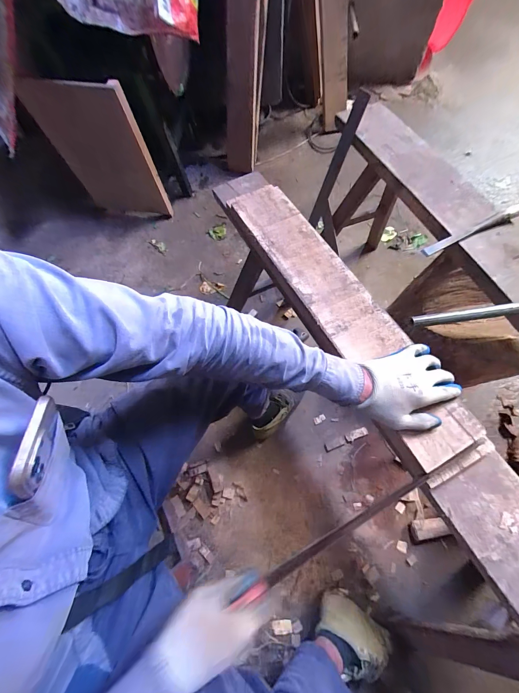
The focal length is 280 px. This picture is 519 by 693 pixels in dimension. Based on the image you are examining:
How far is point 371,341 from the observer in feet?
1.601

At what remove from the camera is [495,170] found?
1398 millimetres

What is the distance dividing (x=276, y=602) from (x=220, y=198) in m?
1.047

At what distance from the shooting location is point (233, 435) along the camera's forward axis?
0.917 metres

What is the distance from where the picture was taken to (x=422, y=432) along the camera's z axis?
0.424m

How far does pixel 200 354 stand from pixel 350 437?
2.378ft

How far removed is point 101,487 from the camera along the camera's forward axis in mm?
411

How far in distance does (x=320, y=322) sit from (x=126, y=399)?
370 mm

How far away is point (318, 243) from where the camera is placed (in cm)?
58.5

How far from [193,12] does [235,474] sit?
128.6cm

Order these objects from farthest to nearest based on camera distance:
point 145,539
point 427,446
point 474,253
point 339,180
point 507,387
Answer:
point 339,180, point 507,387, point 474,253, point 145,539, point 427,446

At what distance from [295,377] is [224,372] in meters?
0.098

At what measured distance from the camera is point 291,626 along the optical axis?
71.9 cm

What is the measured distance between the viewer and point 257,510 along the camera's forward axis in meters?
0.825

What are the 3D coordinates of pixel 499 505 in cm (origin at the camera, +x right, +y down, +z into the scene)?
(35.1, 23.3, 41.5)

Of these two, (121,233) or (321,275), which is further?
(121,233)

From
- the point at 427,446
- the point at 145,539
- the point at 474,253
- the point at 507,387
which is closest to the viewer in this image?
the point at 427,446

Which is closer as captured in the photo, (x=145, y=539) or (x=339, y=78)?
(x=145, y=539)

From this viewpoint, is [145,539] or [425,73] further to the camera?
[425,73]

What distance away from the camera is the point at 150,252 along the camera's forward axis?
125.0 cm

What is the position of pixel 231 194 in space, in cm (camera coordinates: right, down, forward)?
(-6.9, -37.2, 69.5)

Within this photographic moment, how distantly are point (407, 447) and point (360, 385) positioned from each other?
121 millimetres

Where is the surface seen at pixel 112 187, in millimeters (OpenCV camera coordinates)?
(-637, -690, 1228)
